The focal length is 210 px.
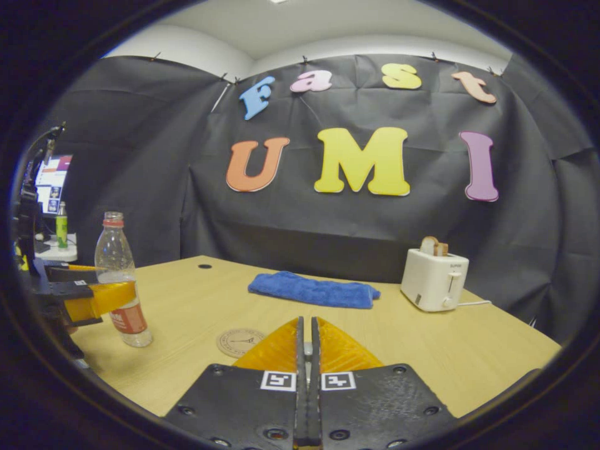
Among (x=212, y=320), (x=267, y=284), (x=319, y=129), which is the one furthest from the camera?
(x=319, y=129)

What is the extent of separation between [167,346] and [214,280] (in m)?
0.389

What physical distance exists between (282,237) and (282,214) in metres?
0.106

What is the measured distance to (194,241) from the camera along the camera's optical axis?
96.3 centimetres

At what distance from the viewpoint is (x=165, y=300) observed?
0.389 metres

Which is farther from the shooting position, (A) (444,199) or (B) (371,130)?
(B) (371,130)

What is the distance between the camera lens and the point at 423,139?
592 mm

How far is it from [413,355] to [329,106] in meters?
0.991

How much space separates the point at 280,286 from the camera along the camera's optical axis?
546 millimetres

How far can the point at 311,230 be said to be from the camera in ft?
2.477

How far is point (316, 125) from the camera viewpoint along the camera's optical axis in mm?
783

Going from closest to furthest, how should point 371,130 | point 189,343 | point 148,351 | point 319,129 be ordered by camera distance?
point 148,351, point 189,343, point 371,130, point 319,129

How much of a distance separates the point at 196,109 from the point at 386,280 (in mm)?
1408

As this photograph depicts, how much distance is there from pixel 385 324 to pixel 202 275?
586mm

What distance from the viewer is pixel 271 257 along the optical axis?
2.713 feet

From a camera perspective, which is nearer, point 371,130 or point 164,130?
point 371,130

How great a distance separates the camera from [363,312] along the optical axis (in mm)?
444

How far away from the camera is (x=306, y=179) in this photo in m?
0.792

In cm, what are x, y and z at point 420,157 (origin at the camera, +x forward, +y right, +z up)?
(59.8, 41.6, 27.8)

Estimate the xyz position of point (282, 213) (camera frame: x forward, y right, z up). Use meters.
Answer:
(0.810, -0.067, 0.054)

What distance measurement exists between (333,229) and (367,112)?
567mm

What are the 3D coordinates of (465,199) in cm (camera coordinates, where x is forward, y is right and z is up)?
(52.4, 55.3, 11.5)

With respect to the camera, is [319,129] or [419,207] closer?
[419,207]
